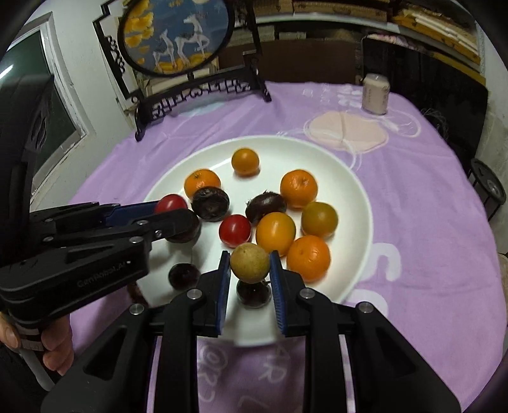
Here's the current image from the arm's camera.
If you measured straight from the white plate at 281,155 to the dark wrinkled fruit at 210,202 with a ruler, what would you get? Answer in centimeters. 12.2 centimeters
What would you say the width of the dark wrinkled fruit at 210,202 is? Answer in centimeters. 4.0 centimeters
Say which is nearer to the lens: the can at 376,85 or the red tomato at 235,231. the red tomato
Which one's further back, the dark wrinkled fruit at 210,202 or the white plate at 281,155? the white plate
